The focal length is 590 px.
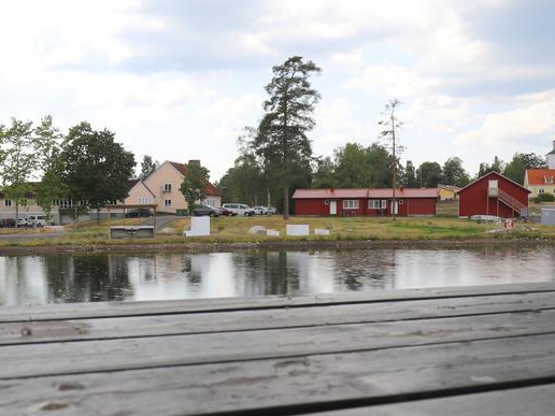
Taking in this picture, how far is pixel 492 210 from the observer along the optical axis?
4340 cm

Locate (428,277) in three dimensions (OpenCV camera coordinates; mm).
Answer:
(4968, 2393, 20204)

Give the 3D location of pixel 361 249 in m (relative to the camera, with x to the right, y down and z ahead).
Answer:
(4.05, 2.14, 29.62)

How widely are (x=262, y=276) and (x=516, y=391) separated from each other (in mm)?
20263

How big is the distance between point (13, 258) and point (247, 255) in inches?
423

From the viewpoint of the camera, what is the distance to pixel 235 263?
80.2 feet

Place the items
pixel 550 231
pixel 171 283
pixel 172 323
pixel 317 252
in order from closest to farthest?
pixel 172 323 < pixel 171 283 < pixel 317 252 < pixel 550 231

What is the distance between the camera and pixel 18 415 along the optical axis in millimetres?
787

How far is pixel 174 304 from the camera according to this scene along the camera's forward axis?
5.74ft

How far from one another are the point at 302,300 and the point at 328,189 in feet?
156

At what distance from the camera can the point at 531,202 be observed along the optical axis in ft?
175

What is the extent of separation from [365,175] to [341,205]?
12957 mm

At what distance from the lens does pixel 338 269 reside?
22.7m

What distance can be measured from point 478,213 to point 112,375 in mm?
45690

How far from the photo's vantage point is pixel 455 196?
178ft

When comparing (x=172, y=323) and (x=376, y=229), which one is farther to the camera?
(x=376, y=229)

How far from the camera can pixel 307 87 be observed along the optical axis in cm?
3689

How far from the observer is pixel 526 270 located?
22536mm

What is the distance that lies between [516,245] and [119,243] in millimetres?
20149

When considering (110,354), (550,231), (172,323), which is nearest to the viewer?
(110,354)

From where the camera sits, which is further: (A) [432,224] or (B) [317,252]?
(A) [432,224]

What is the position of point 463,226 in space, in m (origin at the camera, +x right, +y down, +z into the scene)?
(11.07, 1.21, 36.91)

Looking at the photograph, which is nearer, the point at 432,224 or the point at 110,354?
the point at 110,354
